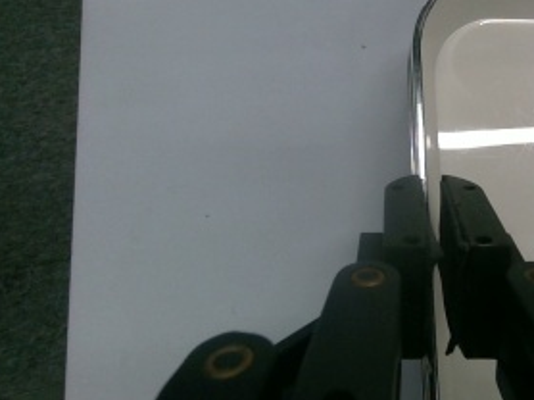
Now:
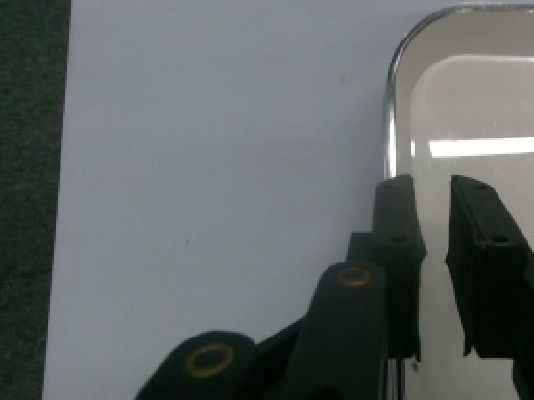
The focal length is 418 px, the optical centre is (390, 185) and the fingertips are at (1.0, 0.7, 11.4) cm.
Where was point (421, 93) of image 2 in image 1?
[446, 60]
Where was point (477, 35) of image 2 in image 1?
out of view
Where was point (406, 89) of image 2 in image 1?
[430, 60]
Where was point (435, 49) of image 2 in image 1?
[460, 12]
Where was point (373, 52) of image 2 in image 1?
[397, 11]
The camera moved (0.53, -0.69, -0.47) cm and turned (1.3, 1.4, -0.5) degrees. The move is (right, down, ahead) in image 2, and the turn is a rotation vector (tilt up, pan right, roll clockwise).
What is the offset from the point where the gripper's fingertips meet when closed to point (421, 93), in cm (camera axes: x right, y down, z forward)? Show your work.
Same point in image 1: (446, 60)
Lens distortion: small
With the camera's turn undone = (446, 60) rotated by (-1.3, -1.4, 0.5) degrees = (436, 71)
Parallax in y = 71 − 93 = -22 px
Pixels from centre = 71 − 185 = -114 px
Depth = (focal length × move down − pixels from centre × move ahead) / parallax = (418 × (-0.69) − (-114) × (-0.47)) / (-22) = (-288.42 − 53.58) / (-22) = -342 / (-22) = 15.5 cm
Right of the camera = (x − centre x) × depth / focal length = (421 − 390) × 15.5 / 418 = 1.1 cm
Down from the camera = (y − centre y) × depth / focal length = (93 − 185) × 15.5 / 418 = -3.4 cm
Offset = (right, down, depth) − fingertips = (1.1, -3.4, 15.5) − (1.0, 0.7, 11.4) = (0.1, -4.1, 4.1) cm
Between the fingers? no
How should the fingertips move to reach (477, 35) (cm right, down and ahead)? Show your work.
Same point in image 1: out of view, so can't triangulate
Depth ≈ 14.2 cm
Right of the camera = (x − centre x) × depth / focal length = (477 − 390) × 14.2 / 418 = 3.0 cm
Down from the camera = (y − centre y) × depth / focal length = (35 − 185) × 14.2 / 418 = -5.1 cm
Offset = (right, down, depth) − fingertips = (3.0, -5.1, 14.2) − (1.0, 0.7, 11.4) = (2.0, -5.8, 2.8) cm
Between the fingers? no
